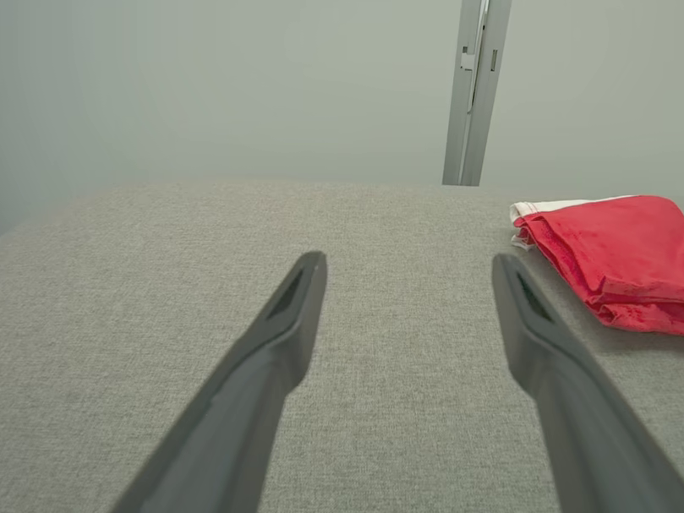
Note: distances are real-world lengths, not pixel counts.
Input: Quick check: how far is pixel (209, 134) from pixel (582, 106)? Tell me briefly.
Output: That's roughly 70.9 centimeters.
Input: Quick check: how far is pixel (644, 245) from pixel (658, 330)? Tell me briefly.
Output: That's roughly 8.0 centimeters.
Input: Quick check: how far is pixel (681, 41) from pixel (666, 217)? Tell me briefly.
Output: That's roughly 56.2 centimeters.
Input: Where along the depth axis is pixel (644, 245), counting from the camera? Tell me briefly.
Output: Pixel (644, 245) sits about 28.1 centimeters away.
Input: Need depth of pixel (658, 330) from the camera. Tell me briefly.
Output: The camera is 23.2 centimeters from pixel (658, 330).
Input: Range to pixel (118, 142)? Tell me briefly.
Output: 83.6 centimeters, roughly.
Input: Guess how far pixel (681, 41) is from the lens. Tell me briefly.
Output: Maybe 63.0 centimeters.
